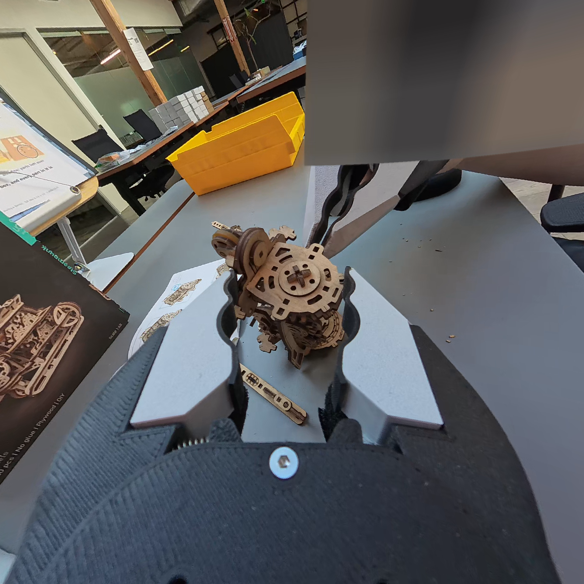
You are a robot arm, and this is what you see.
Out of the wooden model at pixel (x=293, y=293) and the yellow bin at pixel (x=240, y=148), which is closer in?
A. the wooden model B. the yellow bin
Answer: A
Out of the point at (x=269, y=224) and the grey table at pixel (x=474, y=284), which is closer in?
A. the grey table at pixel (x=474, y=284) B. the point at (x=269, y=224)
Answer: A
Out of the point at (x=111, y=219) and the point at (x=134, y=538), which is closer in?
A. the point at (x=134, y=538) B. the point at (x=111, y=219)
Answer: A
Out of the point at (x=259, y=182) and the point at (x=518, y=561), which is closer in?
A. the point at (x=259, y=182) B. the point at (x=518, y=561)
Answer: B
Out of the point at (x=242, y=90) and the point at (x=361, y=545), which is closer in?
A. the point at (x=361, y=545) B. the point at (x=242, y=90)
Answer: A
